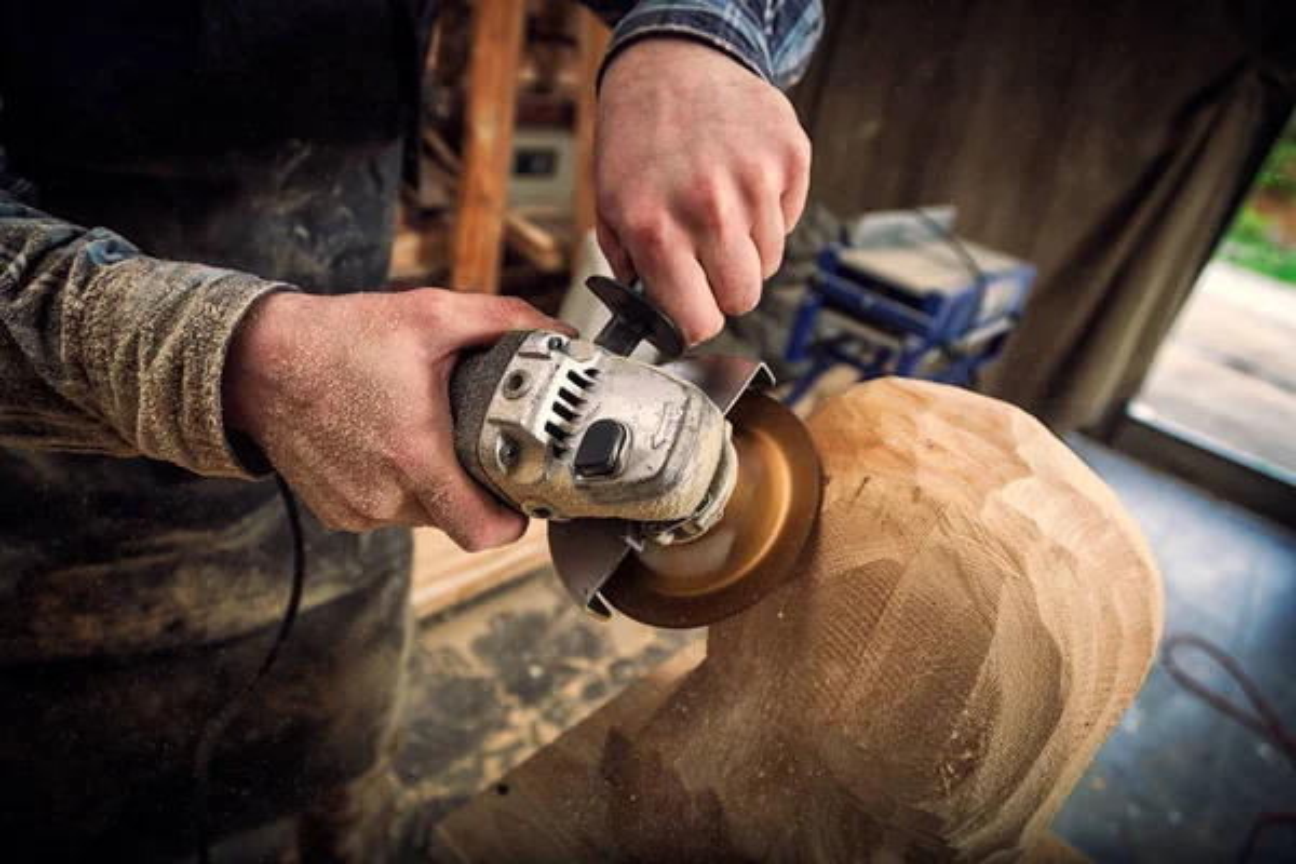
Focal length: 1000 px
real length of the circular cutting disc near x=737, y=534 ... 0.115 m
